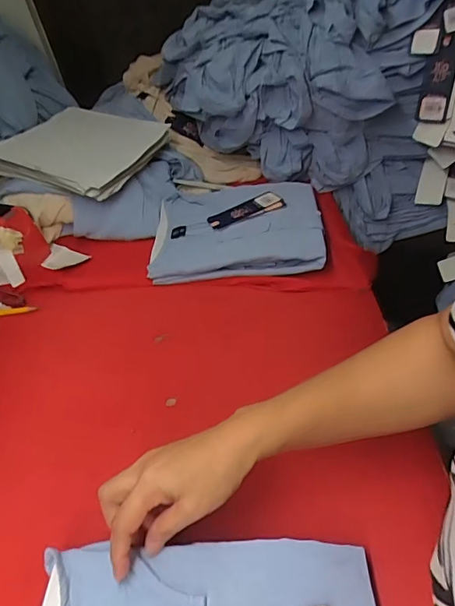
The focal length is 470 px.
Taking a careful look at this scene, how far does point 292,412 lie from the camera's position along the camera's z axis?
375 mm

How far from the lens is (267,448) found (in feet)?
1.215

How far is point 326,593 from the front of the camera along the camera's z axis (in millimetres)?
339

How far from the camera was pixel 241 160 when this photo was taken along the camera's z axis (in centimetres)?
86.0

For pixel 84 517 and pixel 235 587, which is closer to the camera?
pixel 235 587

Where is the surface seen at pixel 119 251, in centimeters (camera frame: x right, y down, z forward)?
(-16.9, -8.1, 72.7)

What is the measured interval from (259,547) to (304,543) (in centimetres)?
3.5

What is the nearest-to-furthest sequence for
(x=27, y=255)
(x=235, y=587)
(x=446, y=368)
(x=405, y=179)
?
1. (x=235, y=587)
2. (x=446, y=368)
3. (x=27, y=255)
4. (x=405, y=179)

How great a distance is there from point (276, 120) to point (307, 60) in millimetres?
103

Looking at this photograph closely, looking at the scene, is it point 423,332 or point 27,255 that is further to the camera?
point 27,255

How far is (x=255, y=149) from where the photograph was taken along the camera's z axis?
82.6 centimetres

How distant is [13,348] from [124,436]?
217 mm

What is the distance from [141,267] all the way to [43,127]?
45.4 cm

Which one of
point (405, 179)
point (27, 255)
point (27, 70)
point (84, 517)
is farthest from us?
point (27, 70)

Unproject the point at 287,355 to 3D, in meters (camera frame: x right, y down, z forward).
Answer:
(0.075, 0.065, 0.579)

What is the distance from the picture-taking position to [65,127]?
0.924 meters

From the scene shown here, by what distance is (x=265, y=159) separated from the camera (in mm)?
797

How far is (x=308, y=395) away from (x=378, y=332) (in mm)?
228

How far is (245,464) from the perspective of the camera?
1.206 feet

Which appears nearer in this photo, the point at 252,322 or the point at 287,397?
the point at 287,397

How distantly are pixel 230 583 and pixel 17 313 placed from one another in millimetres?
468

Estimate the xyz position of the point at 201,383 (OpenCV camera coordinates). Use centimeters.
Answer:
(-3.1, 9.5, 54.9)

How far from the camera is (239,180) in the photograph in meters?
0.867
